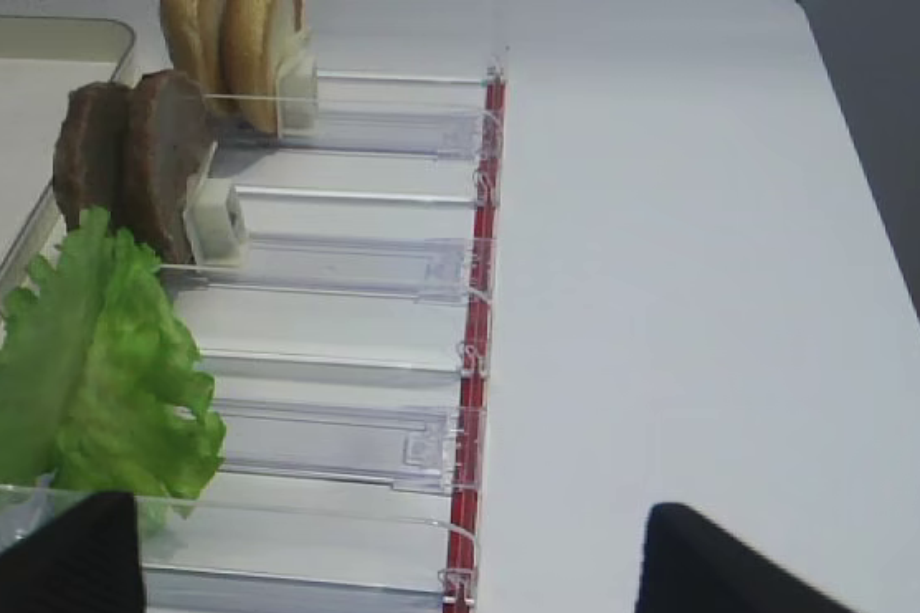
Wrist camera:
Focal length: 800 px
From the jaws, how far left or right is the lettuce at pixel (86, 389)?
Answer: 0.112 m left
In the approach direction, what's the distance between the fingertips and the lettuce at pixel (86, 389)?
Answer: ~0.165 m
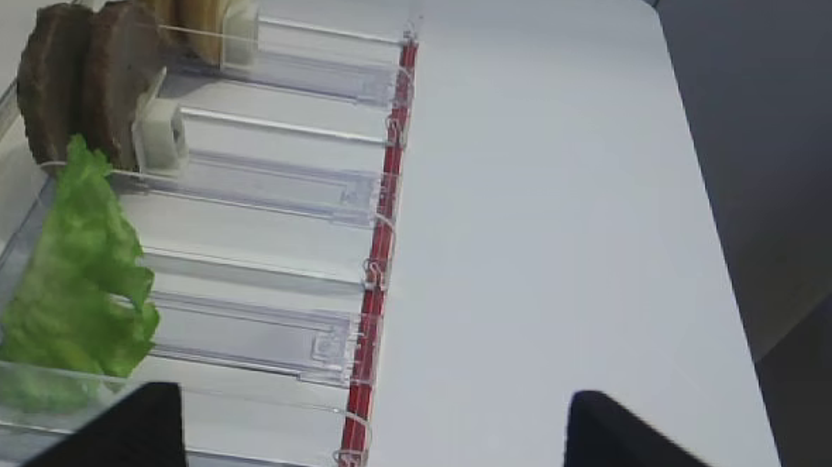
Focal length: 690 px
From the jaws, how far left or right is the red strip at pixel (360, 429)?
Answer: 0.010 m left
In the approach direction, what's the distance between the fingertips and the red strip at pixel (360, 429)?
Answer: ~0.165 m
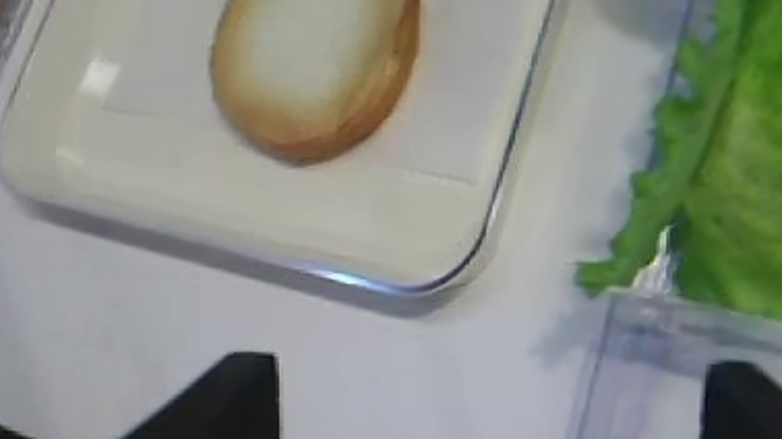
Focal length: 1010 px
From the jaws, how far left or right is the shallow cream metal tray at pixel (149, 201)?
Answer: 0.150 m left
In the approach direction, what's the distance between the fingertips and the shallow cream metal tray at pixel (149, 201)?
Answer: ~0.301 m
